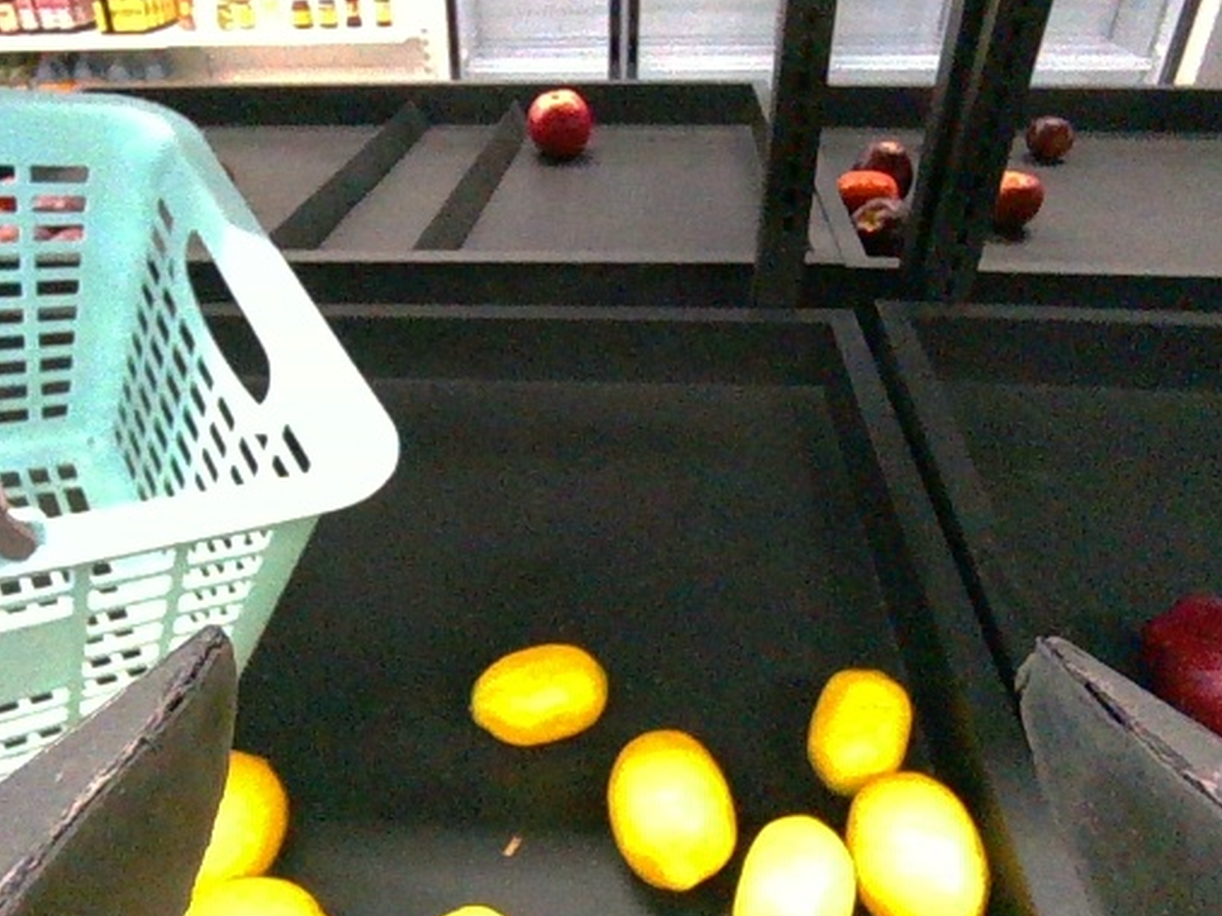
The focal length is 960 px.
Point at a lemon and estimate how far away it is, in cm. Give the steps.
Location: (917, 849)
Edge pixels: (860, 875), (982, 847)
Apparent span = sqrt((982 - 860)**2 + (875 - 847)**2) = 125 px
Real span ~ 6.2 cm
Depth = focal length * real span / apparent span = 960 * 6.2 / 125 = 47.6 cm
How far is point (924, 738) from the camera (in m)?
0.571
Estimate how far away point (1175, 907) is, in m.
0.080
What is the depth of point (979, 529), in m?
0.643
